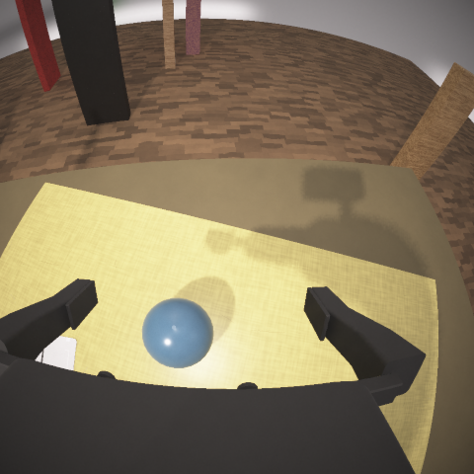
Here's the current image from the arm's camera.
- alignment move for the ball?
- Left: 1.8 cm, then down: 4.8 cm.
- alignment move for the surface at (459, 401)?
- Right: 30.7 cm, then down: 18.6 cm.
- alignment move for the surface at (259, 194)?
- Right: 5.5 cm, then up: 3.0 cm.
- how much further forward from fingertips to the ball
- Approximately 3.9 cm.
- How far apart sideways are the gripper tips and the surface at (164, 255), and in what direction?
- Left: 4.6 cm.
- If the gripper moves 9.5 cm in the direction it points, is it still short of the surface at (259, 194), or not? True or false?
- True.
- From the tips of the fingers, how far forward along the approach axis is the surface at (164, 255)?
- Approximately 13.6 cm.
